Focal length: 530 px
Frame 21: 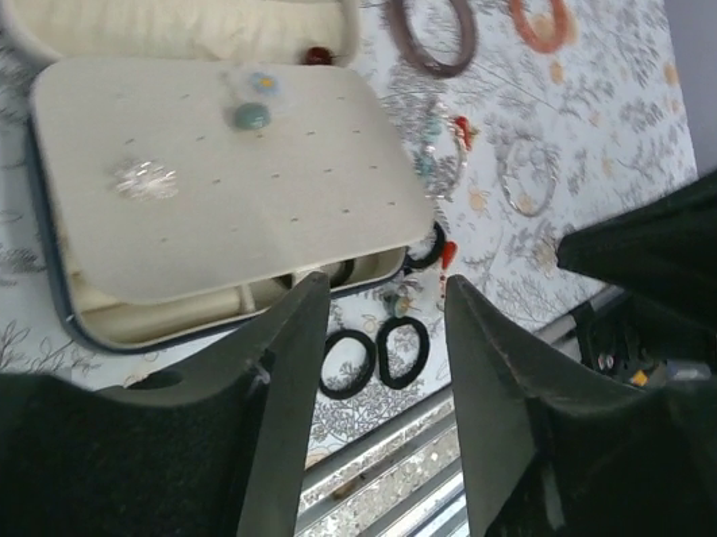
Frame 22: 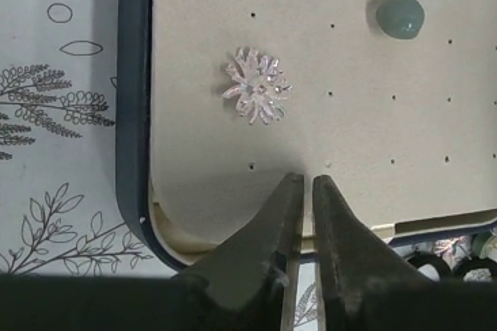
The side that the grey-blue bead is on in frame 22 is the right.
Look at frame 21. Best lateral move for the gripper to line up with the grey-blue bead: left.
